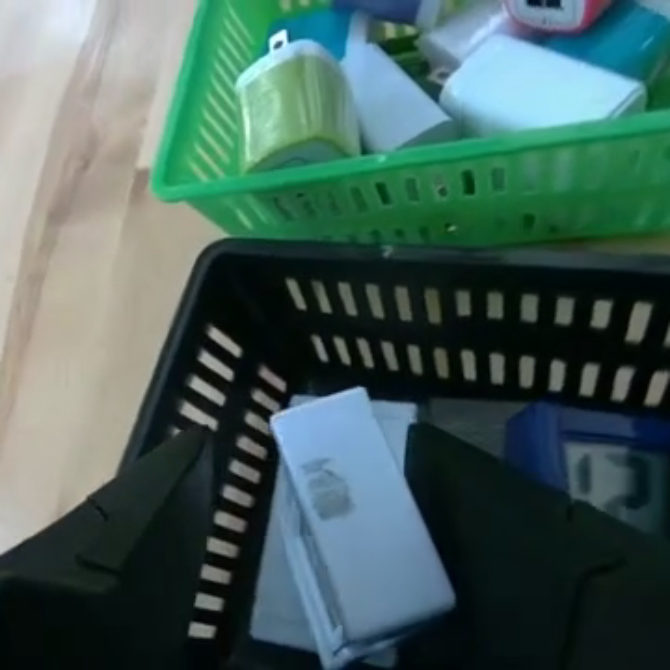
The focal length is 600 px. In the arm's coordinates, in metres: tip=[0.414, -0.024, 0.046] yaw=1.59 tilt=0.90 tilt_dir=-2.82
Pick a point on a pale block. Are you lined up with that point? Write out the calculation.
Pale block: pixel (360, 525)
Where the gripper would land if it went straight down: (325, 458)
Offset right in the picture ≈ 0.007 m
Offset up in the picture ≈ -0.013 m
Picture right, in the arm's axes = (cos(yaw), sin(yaw)) = (cos(1.59), sin(1.59)) = (-0.019, 1.000)
Picture up, in the arm's axes = (-sin(yaw), cos(yaw)) = (-1.000, -0.019)
Move = offset right × picture right + offset up × picture up = 0.007 × (-0.019, 1.000) + (-0.013) × (-1.000, -0.019) = (0.013, 0.007) m
New position = tip + move = (0.414, -0.024) + (0.013, 0.007) = (0.427, -0.017) m
Length of the move = √(0.013² + 0.007²) = 0.015 m
Lined up (within 0.02 m)? 0.015 < 0.02, so yes
